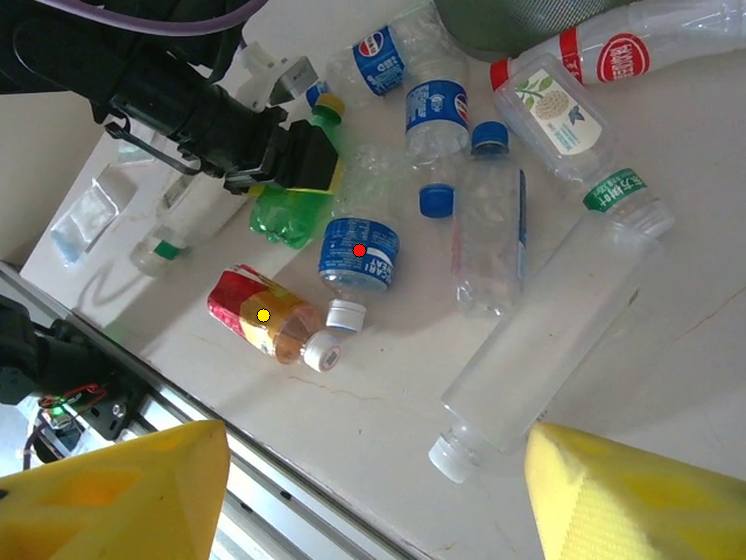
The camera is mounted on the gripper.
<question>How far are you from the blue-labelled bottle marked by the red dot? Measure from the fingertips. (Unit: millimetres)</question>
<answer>Around 284 mm, I'd say.</answer>
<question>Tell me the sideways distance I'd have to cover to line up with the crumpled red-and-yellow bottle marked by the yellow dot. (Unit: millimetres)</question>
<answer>95 mm left or so.</answer>
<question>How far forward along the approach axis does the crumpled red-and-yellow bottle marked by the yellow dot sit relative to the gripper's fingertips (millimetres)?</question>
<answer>Around 263 mm to go.</answer>
